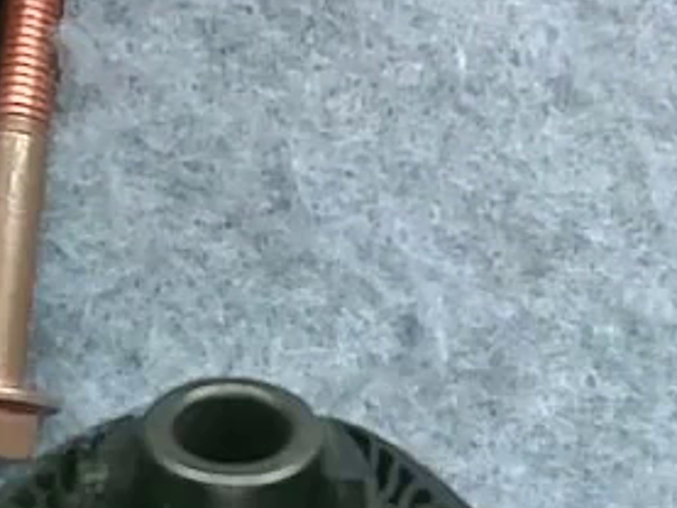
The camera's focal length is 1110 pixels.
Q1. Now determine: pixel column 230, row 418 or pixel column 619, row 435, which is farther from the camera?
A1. Of pixel column 230, row 418 and pixel column 619, row 435, the more distant from the viewpoint is pixel column 619, row 435.

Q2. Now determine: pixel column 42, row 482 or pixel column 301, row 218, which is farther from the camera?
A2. Of pixel column 42, row 482 and pixel column 301, row 218, the more distant from the viewpoint is pixel column 301, row 218.

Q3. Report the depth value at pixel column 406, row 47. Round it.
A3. From the viewpoint of this photo, pixel column 406, row 47 is 17 centimeters away.

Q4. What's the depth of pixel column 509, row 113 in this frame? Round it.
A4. Seen from the camera, pixel column 509, row 113 lies at a depth of 17 centimeters.

